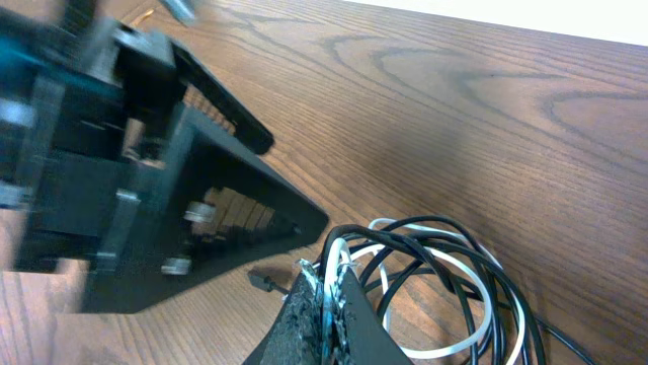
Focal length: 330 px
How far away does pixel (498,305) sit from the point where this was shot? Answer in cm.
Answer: 23.4 centimetres
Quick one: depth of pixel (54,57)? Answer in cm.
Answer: 9.0 centimetres
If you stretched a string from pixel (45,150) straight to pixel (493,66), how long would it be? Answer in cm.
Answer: 40.3 centimetres
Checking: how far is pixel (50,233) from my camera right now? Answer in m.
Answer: 0.093 metres
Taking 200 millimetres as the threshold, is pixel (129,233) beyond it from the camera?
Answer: No
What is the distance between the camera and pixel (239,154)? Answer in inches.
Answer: 4.0 inches
